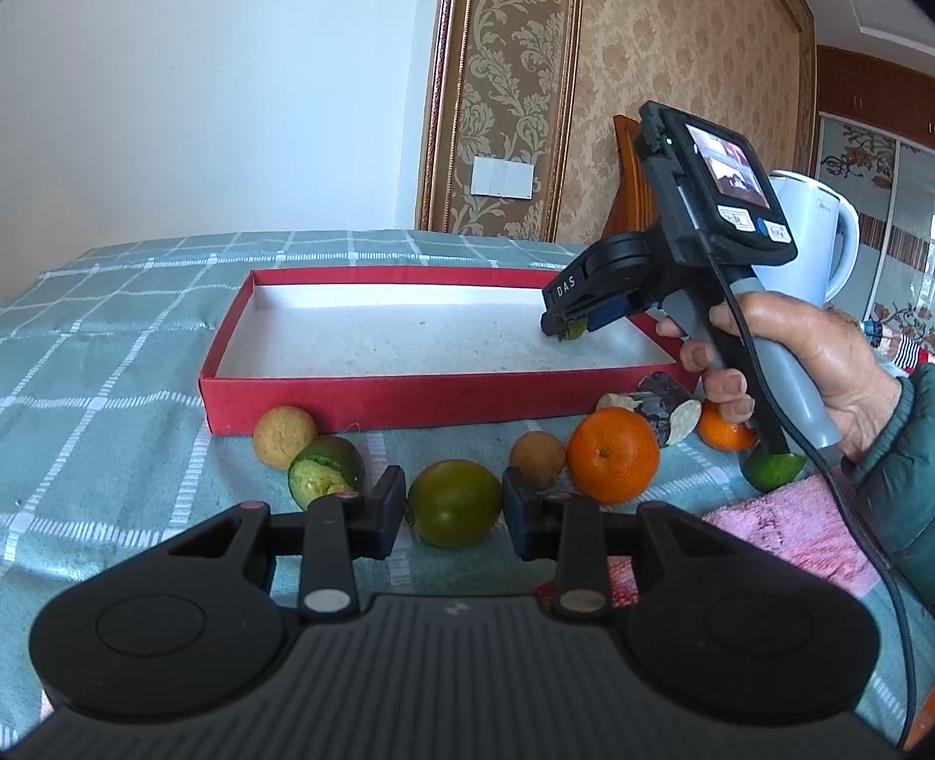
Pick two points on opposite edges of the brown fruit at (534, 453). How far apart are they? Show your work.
Real size ≈ 2.4 cm
Endpoints: (519, 438), (558, 475)
Apparent size = sqrt((558 - 519)^2 + (475 - 438)^2) = 54 px
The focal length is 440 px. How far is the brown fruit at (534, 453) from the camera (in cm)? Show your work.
Distance from the camera = focal length * real size / apparent size = 440 * 2.4 / 54 = 19.6 cm
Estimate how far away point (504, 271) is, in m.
0.40
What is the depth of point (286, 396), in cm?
19.1
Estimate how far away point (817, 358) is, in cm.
13.3
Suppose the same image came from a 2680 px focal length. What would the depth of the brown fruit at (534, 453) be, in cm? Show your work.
Distance from the camera = focal length * real size / apparent size = 2680 * 2.4 / 54 = 119.1 cm
